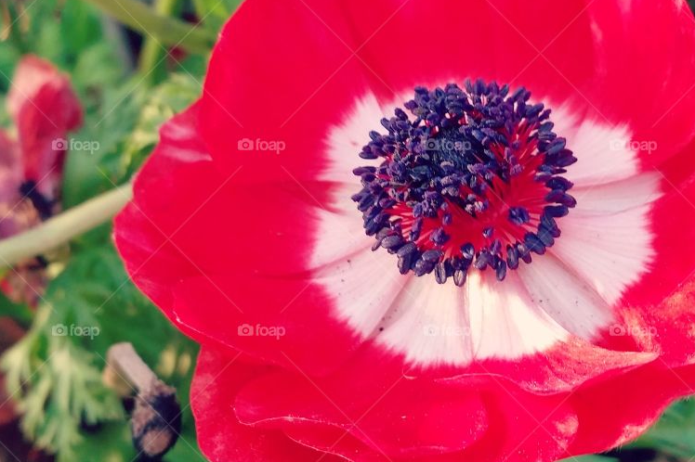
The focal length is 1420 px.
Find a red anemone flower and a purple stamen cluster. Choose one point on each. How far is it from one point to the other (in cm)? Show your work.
Red anemone flower: pixel (467, 211), depth: about 17.4 cm
Purple stamen cluster: pixel (460, 177), depth: about 17.3 cm
Difference in the image plane: about 0.4 cm
Depth difference = 17.4 - 17.3 = 0.1 cm
Straight-line distance = sqrt(difference in the image plane^2 + depth difference^2) = sqrt(0.4^2 + 0.1^2) = 0.4 cm
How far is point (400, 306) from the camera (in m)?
0.176
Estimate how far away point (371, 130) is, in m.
0.185
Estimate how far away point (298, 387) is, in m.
0.159
